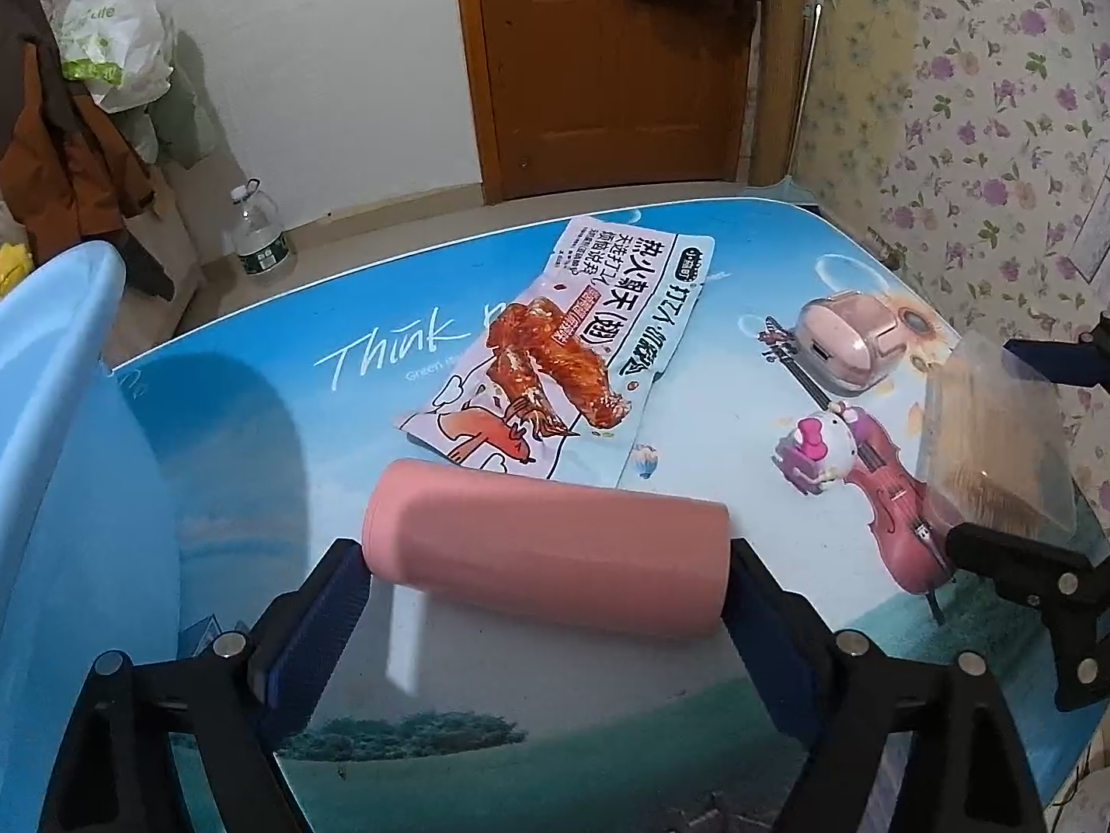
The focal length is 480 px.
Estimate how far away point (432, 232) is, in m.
1.382
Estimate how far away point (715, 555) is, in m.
0.099
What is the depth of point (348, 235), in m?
1.410
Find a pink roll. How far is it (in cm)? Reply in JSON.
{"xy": [625, 561], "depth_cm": 10.1}
